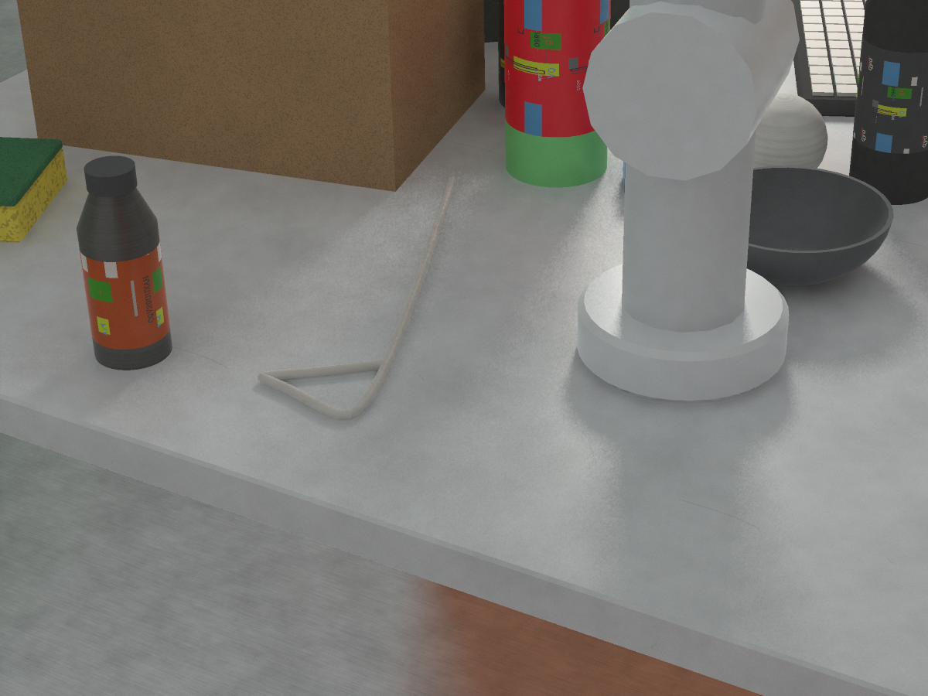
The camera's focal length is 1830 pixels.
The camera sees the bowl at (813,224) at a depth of 126.0 cm.
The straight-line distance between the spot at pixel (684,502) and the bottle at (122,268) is 36.3 cm.
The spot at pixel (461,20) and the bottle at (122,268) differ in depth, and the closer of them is the bottle at (122,268).
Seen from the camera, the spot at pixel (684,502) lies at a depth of 100.1 cm.
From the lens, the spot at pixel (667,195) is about 104.8 cm away.
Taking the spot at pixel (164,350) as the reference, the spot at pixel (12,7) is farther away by 299.5 cm.
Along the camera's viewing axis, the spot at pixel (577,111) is 131.4 cm out.
